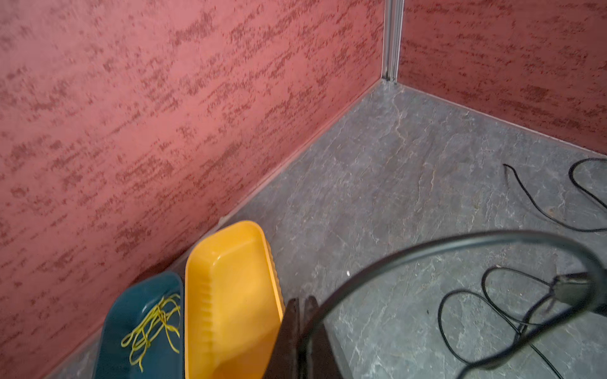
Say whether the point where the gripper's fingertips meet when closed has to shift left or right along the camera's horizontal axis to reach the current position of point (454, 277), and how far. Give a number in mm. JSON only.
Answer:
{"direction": "right", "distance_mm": 249}

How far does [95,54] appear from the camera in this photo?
261 mm

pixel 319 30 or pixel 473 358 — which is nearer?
pixel 473 358

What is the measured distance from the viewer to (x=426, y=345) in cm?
31.3

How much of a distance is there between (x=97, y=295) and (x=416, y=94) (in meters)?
0.858

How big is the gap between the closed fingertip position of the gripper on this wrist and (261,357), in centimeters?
34.6

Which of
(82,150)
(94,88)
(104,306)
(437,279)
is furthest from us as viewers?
(104,306)

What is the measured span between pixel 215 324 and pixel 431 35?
76.8 cm

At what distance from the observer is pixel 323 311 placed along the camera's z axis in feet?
0.248

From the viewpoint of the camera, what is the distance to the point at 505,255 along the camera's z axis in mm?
341

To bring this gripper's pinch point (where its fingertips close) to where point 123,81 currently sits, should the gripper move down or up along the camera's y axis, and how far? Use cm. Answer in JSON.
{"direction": "up", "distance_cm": 18.6}

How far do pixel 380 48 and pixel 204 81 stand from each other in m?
0.496

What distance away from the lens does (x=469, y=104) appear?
55.4cm

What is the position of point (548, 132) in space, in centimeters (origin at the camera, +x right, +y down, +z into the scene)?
(54.1, -11.4, 46.5)

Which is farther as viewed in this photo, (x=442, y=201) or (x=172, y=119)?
(x=442, y=201)

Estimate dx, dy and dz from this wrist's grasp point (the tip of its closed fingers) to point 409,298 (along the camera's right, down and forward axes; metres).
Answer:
(0.177, 0.117, 0.253)

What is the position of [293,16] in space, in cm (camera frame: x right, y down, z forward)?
(-1.4, -29.6, 39.3)

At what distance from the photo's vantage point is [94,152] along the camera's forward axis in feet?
1.021

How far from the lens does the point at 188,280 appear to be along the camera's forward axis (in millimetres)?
395

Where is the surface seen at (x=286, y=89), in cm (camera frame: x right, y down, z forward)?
(-3.2, -20.0, 46.5)

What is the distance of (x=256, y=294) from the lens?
411 mm

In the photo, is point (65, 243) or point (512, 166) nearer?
point (65, 243)

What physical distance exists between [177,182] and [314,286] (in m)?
0.322

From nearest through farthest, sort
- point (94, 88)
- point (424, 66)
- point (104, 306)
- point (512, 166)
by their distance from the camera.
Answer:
point (94, 88) → point (512, 166) → point (104, 306) → point (424, 66)

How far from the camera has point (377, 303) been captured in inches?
13.94

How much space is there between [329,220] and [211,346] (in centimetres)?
30.3

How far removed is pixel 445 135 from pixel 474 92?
15.8 centimetres
